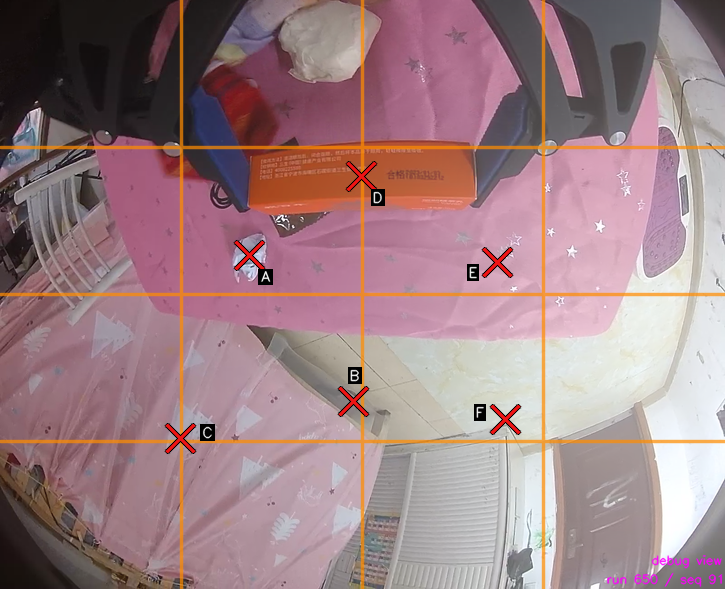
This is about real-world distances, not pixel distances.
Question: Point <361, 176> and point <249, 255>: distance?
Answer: About 14.5 cm, straight-line.

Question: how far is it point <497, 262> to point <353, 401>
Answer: They're about 169.7 cm apart.

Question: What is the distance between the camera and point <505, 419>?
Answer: Approximately 156.9 cm.

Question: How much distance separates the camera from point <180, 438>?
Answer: Estimated at 81.7 cm.

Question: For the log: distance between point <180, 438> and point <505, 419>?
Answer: Close to 192.7 cm.

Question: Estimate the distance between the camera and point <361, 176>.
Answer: 9.7 cm, roughly.

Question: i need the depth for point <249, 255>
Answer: 21.1 cm.

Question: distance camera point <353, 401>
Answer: Depth: 168.3 cm.

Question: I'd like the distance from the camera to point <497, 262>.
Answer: The camera is 19.0 cm from point <497, 262>.

